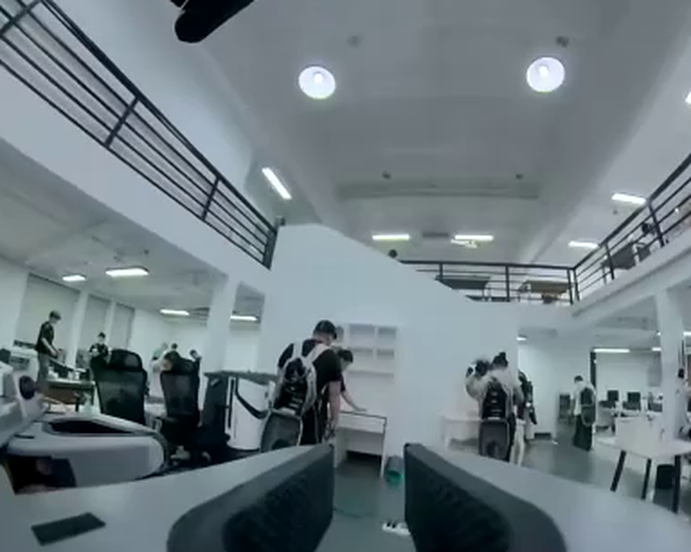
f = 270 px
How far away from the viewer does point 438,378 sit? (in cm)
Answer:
~331.7 cm
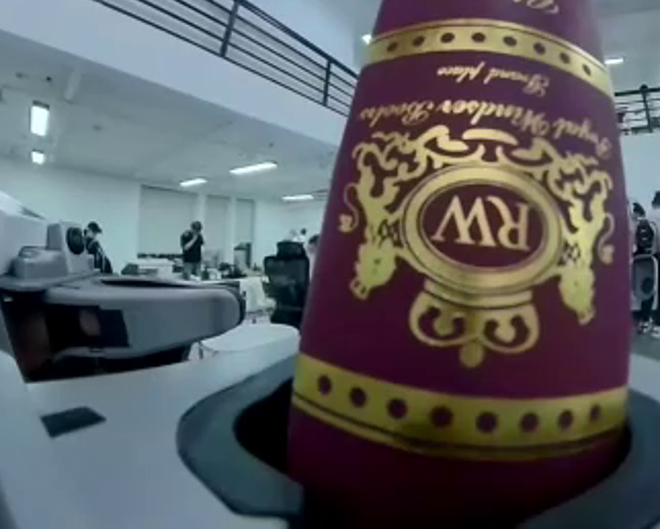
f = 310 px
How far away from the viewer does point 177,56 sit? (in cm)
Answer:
~238.2 cm
